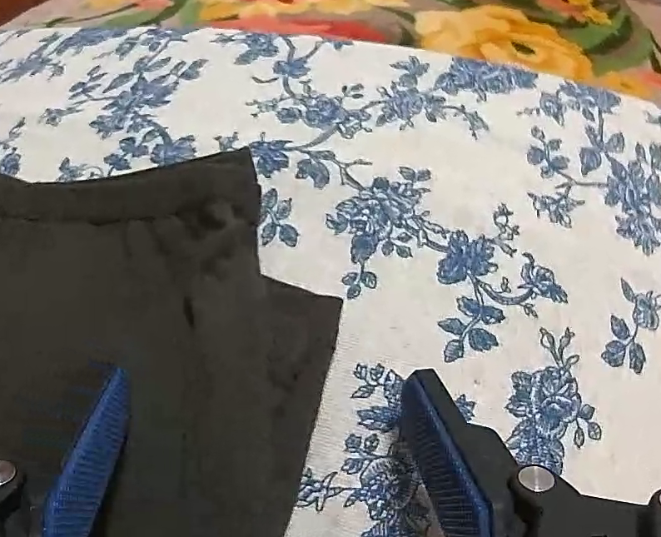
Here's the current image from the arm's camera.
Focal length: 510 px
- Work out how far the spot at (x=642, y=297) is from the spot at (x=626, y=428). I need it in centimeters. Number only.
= 4.9
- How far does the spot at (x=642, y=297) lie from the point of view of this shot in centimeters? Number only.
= 15.6
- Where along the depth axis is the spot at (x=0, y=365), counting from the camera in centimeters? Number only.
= 12.7
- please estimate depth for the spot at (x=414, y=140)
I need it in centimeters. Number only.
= 20.3
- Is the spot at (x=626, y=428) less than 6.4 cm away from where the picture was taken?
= no
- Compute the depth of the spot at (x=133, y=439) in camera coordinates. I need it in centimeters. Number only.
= 11.6
